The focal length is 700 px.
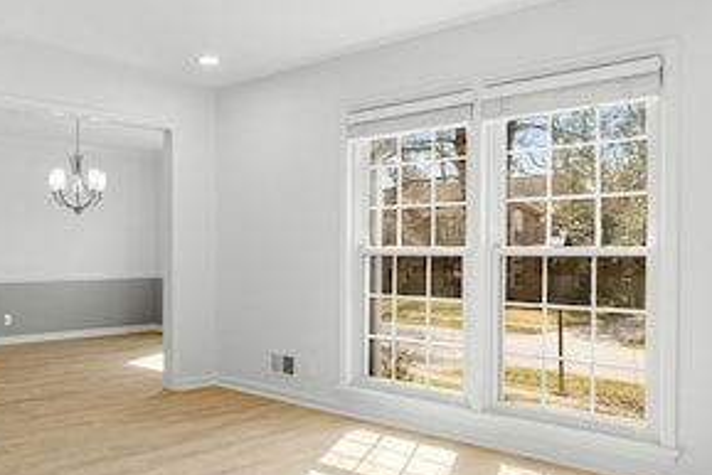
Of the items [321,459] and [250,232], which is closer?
[321,459]

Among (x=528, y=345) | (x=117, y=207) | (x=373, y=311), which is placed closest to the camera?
(x=528, y=345)

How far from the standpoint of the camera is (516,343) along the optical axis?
441 centimetres

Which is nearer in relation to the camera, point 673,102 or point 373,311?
point 673,102

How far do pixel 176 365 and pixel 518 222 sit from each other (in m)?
3.00

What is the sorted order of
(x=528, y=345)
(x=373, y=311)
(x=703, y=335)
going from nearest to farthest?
(x=703, y=335) < (x=528, y=345) < (x=373, y=311)

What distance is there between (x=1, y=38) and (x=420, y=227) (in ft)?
10.3

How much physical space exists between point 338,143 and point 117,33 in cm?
173

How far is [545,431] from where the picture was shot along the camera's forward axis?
415 cm

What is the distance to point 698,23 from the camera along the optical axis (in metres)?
3.75

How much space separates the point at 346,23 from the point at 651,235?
6.98 ft

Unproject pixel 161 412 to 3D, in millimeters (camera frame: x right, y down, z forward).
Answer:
(-1428, 1273, 4869)

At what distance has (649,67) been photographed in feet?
12.7

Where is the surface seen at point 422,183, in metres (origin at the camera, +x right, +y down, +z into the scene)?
(0.41, -0.36, 4.90)

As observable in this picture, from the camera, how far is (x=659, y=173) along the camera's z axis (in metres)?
3.90

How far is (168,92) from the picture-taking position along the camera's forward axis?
18.5 feet

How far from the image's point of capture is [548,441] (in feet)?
13.6

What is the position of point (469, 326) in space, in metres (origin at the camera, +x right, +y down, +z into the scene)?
(0.66, 0.55, 4.47)

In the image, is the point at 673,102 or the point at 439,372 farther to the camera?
the point at 439,372

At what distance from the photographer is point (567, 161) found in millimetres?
4259

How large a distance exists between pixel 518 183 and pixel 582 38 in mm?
863

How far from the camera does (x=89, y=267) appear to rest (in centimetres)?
909

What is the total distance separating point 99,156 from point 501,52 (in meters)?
6.56
